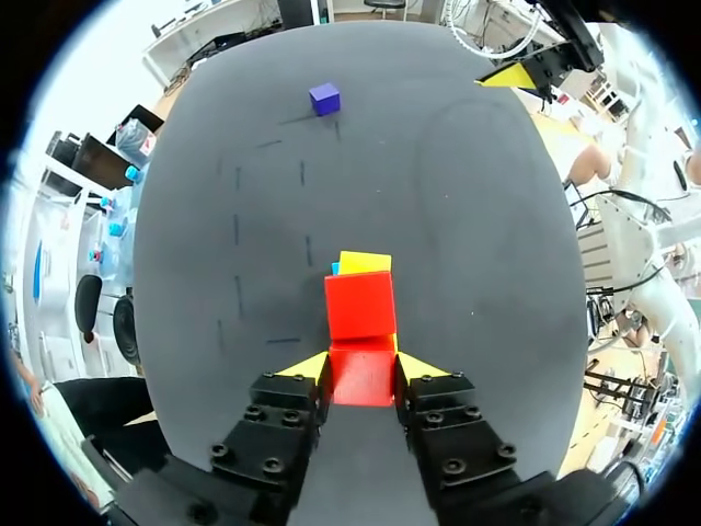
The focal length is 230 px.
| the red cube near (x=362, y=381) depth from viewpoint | 10.1 cm. |
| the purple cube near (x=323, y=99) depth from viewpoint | 22.3 cm. |
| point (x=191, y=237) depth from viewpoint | 22.9 cm. |
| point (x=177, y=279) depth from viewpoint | 22.2 cm. |
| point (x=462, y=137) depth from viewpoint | 24.9 cm. |
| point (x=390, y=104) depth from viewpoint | 25.5 cm. |
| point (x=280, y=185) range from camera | 23.7 cm. |
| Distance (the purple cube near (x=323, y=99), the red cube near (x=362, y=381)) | 29.0 cm. |
